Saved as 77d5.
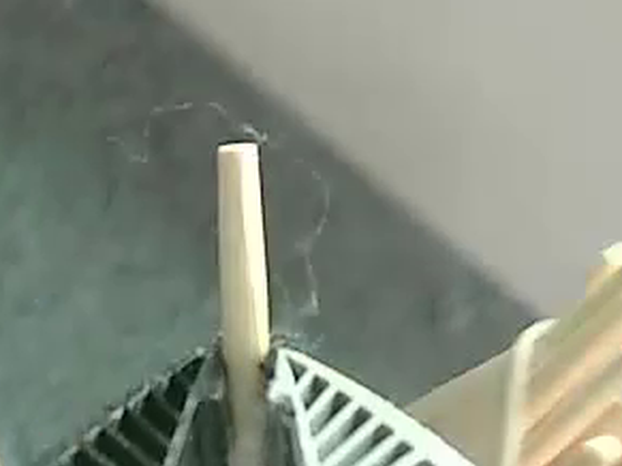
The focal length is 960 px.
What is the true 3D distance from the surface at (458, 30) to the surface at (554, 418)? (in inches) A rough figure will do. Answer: Best guess: 9 inches.
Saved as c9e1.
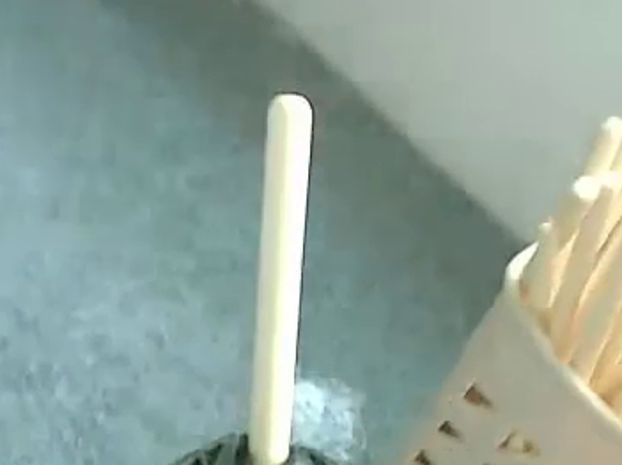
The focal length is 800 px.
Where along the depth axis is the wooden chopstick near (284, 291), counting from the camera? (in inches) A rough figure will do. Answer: Somewhere near 5 inches.
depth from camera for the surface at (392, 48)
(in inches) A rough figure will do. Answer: Maybe 20 inches.
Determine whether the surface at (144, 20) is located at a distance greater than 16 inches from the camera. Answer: Yes.
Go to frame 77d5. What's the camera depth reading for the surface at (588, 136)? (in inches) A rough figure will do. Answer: Estimated at 17 inches.
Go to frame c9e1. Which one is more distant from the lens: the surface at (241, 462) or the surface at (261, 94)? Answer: The more distant is the surface at (261, 94).
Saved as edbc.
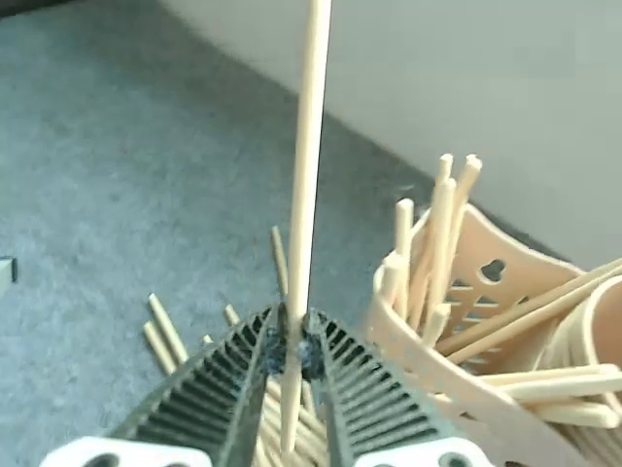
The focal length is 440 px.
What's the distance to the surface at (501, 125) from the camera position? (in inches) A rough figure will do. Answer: The camera is 16 inches from the surface at (501, 125).
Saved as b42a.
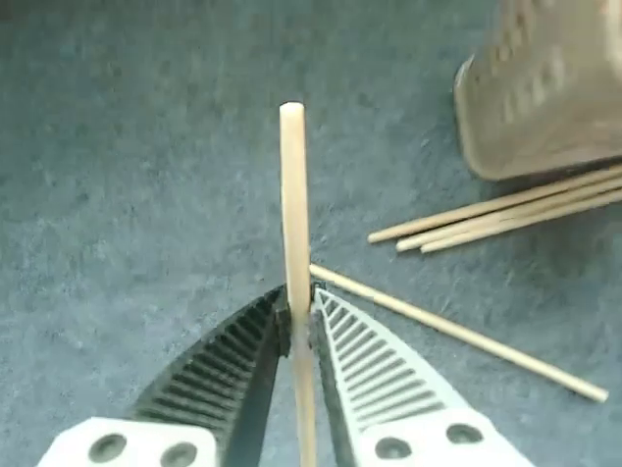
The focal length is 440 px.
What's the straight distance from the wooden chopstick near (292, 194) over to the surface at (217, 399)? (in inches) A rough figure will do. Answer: roughly 2 inches
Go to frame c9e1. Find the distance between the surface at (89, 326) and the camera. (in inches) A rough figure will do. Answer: 13 inches from the camera.
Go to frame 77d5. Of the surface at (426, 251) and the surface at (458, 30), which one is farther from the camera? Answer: The surface at (426, 251) is more distant.
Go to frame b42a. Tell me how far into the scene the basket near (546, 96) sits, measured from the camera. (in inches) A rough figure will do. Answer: It's 6 inches away.
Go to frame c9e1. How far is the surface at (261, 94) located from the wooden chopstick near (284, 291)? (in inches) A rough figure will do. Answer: Somewhere around 15 inches.
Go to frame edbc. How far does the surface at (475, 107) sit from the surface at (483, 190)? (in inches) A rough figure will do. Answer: My estimate is 3 inches.
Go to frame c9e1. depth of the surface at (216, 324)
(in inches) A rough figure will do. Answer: It's 14 inches away.
